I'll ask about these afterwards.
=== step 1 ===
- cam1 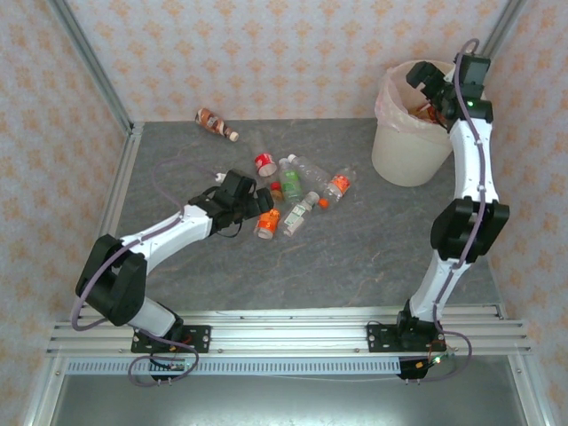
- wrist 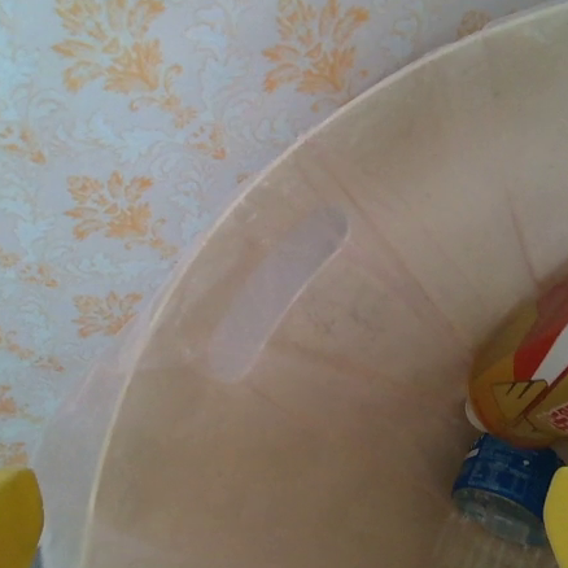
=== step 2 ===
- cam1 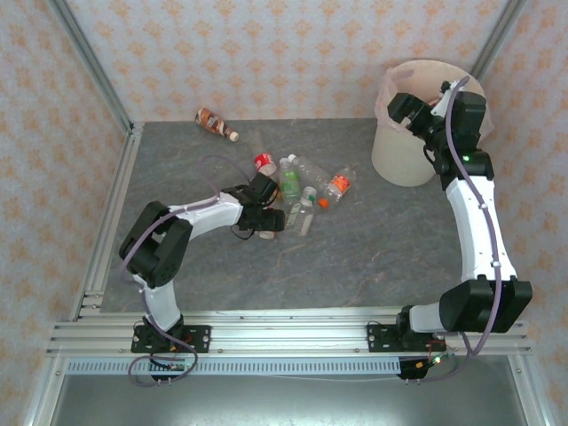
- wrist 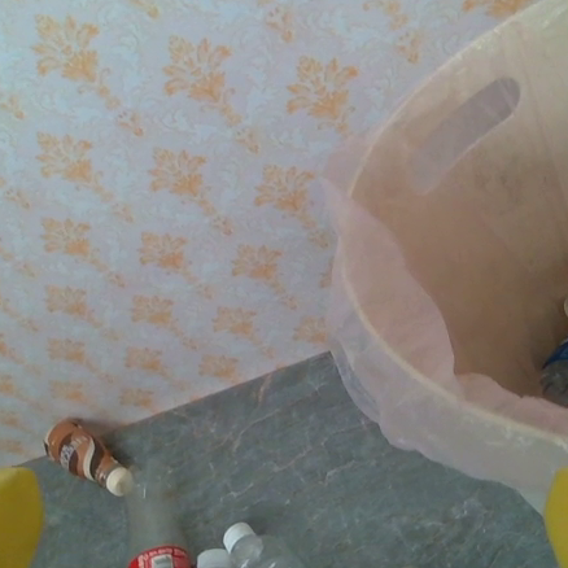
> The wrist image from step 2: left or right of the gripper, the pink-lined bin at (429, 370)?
Should be right.
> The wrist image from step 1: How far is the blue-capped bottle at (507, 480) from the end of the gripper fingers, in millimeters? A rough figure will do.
261 mm, roughly.
